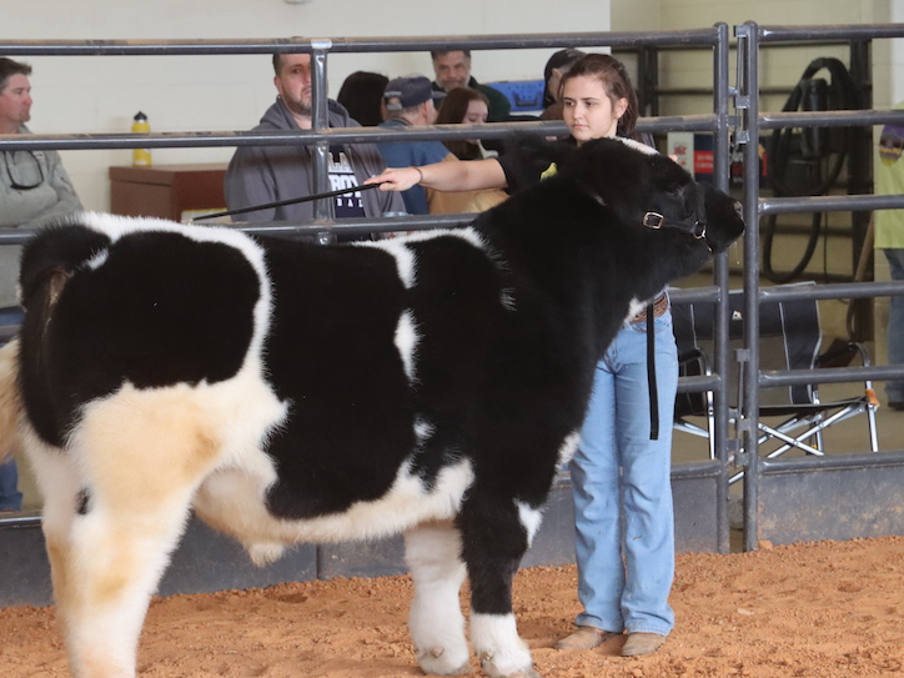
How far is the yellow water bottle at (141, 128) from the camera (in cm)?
1943.0
